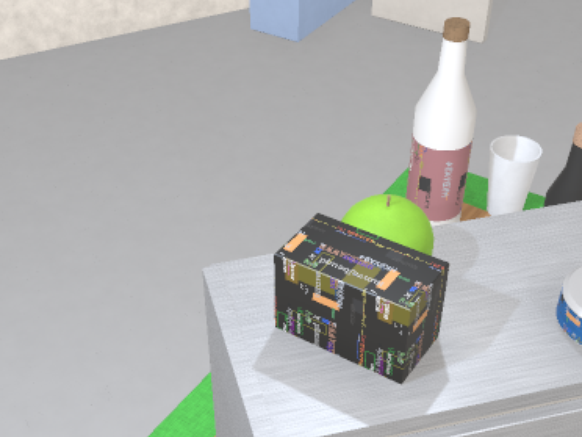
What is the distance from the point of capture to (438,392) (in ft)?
2.297

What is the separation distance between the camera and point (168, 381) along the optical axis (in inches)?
88.50

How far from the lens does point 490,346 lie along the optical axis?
0.740 meters

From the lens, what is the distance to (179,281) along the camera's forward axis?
255.8cm

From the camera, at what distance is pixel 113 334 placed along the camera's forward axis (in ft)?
7.819

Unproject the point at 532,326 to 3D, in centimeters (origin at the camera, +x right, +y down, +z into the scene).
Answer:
(20.2, 9.1, 76.0)

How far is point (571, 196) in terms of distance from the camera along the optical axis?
1.062 m

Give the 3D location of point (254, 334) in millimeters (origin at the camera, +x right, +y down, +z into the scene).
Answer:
(-31, 97, 751)

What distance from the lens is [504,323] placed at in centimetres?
76.3

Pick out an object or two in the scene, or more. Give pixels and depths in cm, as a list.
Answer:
- cup (510, 174): 122.9 cm
- bottle (443, 132): 113.4 cm

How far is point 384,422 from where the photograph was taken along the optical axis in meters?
0.676
